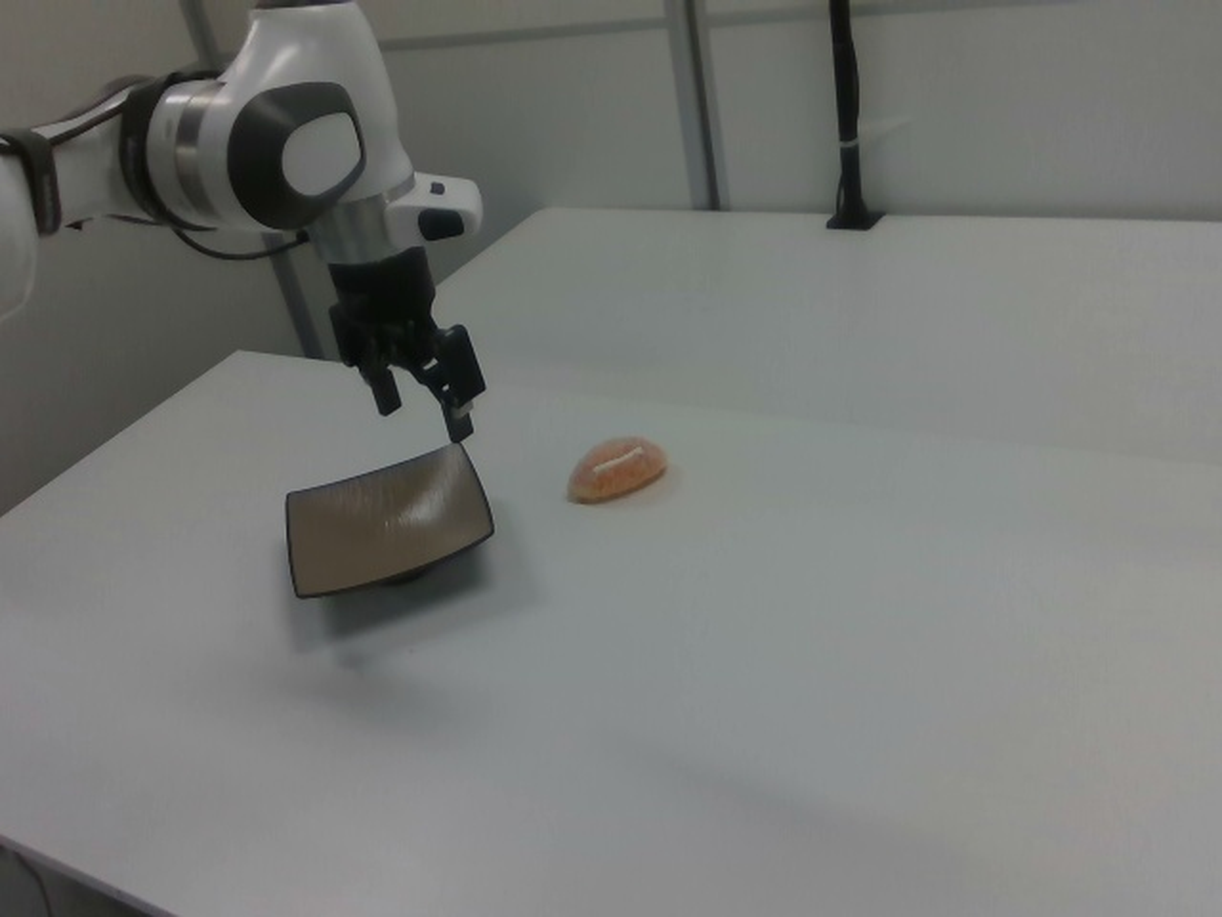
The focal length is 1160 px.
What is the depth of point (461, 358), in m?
0.899
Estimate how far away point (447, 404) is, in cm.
91.9
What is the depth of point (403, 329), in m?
0.905
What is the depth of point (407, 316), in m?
0.890
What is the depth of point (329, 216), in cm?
83.3
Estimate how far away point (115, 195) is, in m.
0.772
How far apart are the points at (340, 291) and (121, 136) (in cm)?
19.0
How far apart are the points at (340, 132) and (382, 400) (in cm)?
28.6
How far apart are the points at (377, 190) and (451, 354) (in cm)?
13.5
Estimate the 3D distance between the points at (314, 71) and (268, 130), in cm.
6.6
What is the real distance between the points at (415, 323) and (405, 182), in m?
0.109
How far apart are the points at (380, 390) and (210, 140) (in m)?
0.308
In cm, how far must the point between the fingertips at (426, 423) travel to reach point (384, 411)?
4.5
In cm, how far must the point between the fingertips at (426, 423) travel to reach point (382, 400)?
4.7
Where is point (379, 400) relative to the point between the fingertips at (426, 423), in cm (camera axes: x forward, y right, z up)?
1.1, -4.3, 2.0
